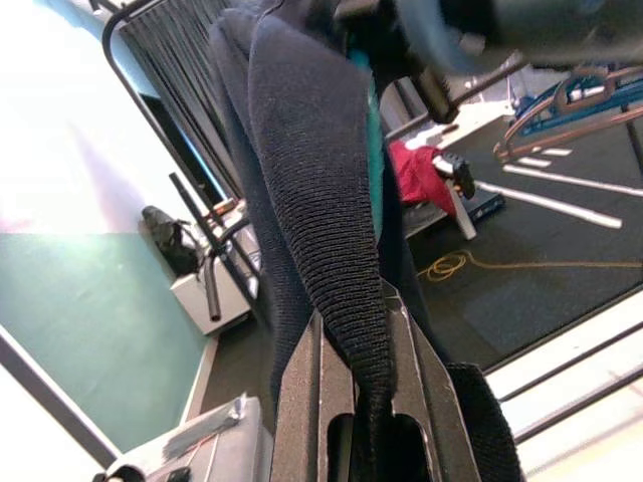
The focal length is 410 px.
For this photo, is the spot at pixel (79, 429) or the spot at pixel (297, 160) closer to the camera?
The spot at pixel (297, 160)

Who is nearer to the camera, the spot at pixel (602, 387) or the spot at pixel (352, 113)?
The spot at pixel (352, 113)

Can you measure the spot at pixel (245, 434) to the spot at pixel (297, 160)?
105.7 centimetres

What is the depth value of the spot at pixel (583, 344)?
111.0 centimetres

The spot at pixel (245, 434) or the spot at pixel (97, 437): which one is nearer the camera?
The spot at pixel (245, 434)

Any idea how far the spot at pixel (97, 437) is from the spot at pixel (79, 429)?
6.4 centimetres

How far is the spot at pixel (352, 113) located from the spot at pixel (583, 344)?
127.5 centimetres

